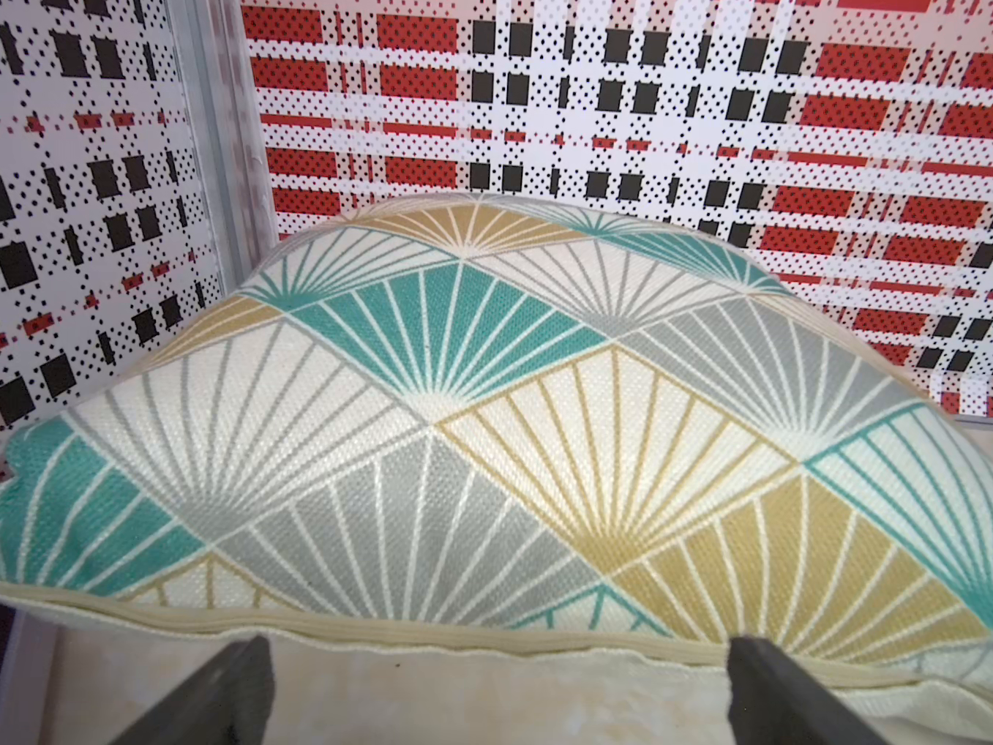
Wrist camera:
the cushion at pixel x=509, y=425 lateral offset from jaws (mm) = 5 to the right
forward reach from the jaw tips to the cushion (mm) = 79
